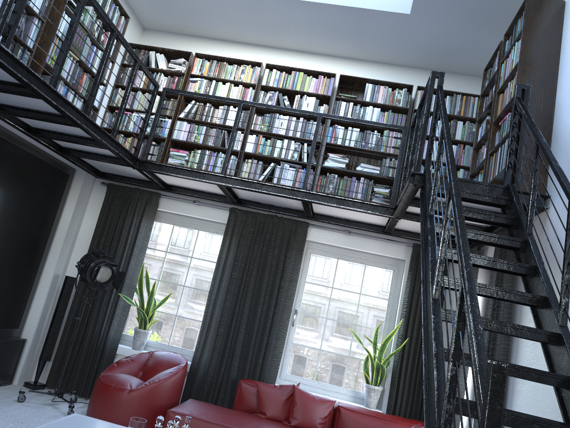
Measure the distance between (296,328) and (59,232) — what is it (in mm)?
2932

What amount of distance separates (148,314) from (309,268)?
1.88m

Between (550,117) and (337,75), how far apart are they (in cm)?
293

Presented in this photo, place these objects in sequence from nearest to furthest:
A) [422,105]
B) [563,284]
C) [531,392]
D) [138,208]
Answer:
[563,284] → [531,392] → [422,105] → [138,208]

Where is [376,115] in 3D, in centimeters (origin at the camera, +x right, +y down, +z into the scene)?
(105, -90, 564)

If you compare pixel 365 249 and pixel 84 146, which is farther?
pixel 365 249

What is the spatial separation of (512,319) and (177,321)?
359cm

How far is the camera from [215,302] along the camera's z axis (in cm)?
543

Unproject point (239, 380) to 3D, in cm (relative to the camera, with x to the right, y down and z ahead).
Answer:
(-49, 197, 524)

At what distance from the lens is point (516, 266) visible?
267 centimetres

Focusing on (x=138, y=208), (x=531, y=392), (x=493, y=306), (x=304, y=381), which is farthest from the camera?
(x=138, y=208)

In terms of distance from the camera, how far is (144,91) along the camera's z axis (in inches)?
239

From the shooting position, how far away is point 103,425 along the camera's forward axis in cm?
377

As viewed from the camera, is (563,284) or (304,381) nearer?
(563,284)

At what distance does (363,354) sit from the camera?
212 inches

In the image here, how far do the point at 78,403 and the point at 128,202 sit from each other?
7.24ft

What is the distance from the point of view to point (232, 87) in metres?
5.92

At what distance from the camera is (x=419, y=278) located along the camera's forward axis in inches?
208

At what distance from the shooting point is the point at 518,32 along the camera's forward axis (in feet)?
13.4

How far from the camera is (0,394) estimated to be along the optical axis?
15.8 feet

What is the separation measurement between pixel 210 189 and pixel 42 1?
244 cm

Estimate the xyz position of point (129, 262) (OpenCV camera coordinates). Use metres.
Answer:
(-1.79, 0.78, 5.68)

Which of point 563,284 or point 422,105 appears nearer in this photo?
point 563,284
